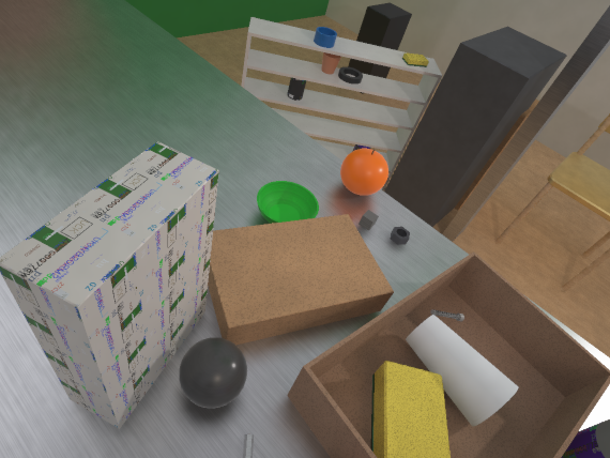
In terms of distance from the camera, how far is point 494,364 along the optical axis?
1.690 ft

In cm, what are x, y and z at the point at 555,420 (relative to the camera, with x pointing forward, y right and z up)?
(45.9, 28.3, -21.7)

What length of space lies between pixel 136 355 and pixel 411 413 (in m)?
0.271

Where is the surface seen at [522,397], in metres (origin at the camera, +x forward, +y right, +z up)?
(0.492, 0.264, -0.206)

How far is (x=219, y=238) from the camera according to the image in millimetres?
491

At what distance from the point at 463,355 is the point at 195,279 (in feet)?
0.981

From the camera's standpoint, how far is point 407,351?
0.497 meters

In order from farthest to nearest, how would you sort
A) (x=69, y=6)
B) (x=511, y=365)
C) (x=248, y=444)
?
(x=69, y=6), (x=511, y=365), (x=248, y=444)

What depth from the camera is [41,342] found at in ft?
0.939

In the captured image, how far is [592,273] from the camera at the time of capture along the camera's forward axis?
87.72 inches

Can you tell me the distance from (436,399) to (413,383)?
27 millimetres

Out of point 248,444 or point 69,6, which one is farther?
point 69,6

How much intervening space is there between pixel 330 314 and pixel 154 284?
242 millimetres

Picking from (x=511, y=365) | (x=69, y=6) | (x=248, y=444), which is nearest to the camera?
(x=248, y=444)

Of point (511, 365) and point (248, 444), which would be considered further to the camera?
point (511, 365)

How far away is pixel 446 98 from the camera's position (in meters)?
1.706

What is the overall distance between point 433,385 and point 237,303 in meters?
0.229

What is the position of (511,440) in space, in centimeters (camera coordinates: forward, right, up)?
(45.1, 23.0, -23.7)

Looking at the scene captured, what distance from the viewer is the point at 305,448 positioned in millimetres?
395

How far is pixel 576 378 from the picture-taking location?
0.488 metres

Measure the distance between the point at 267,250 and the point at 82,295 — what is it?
0.289m

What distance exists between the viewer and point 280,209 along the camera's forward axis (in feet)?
2.013
